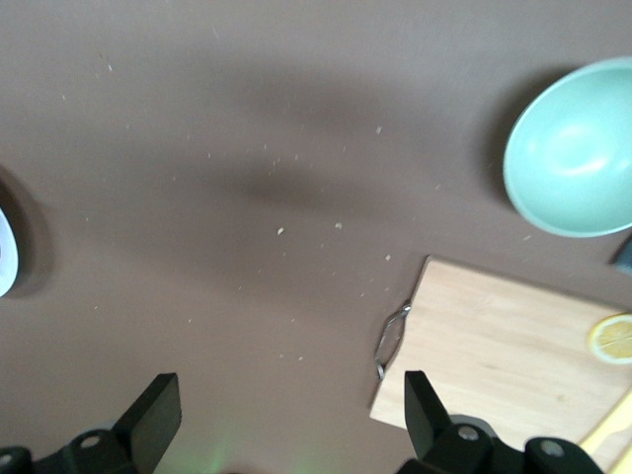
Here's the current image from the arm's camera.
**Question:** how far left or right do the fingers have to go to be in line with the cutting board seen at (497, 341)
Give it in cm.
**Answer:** right 20.9

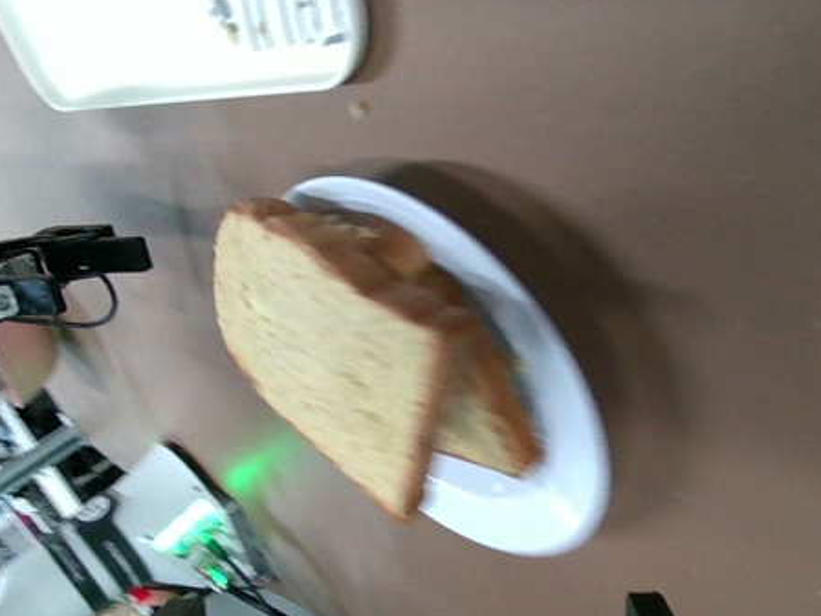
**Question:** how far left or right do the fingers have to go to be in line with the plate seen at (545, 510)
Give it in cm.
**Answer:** right 5.1

